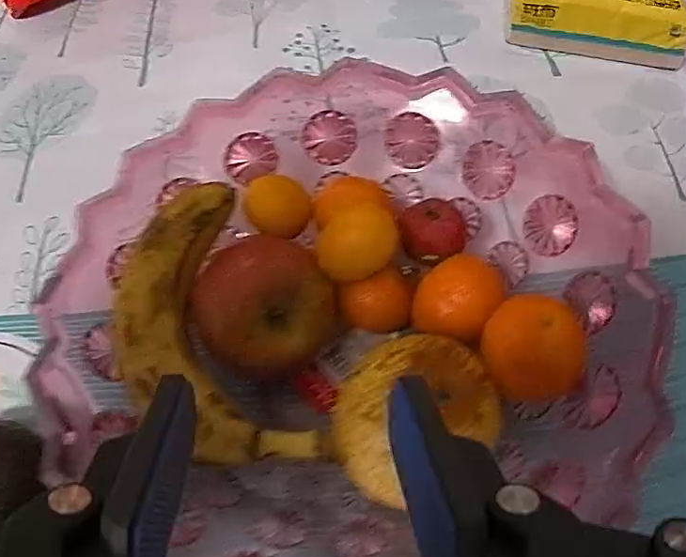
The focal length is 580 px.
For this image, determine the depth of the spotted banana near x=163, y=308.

It's roughly 24.1cm from the lens.

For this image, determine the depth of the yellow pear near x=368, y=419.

It's roughly 20.8cm from the lens.

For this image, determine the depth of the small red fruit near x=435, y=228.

It's roughly 26.5cm from the lens.

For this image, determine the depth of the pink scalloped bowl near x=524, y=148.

It's roughly 26.5cm from the lens.

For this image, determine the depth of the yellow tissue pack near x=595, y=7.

It's roughly 32.5cm from the lens.

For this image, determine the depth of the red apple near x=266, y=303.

It's roughly 24.1cm from the lens.

